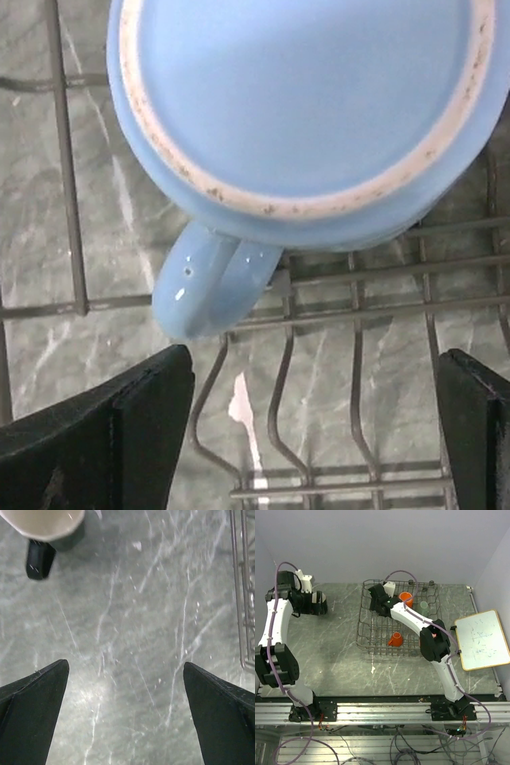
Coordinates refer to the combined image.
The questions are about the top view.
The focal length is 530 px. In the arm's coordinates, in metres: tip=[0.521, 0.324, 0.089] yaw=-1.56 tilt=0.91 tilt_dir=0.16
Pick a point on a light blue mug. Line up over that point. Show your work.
Light blue mug: pixel (298, 85)
Where the gripper would land: (359, 339)
Gap right in the picture ~ -0.001 m
Gap up in the picture ~ 0.067 m
Picture right, in the arm's axes = (cos(yaw), sin(yaw)) = (cos(-1.56), sin(-1.56)) = (0.011, -1.000)
Picture up, in the arm's axes = (-sin(yaw), cos(yaw)) = (1.000, 0.011)
Move = gap right * picture right + gap up * picture up = -0.001 * (0.011, -1.000) + 0.067 * (1.000, 0.011) = (0.067, 0.002) m
Goal = tip + move = (0.521, 0.324) + (0.067, 0.002) = (0.588, 0.326) m
Length of the move = sqrt(0.067**2 + 0.002**2) = 0.067 m
Lined up to begin with (within 0.02 m)? 0.067 >= 0.02, so no
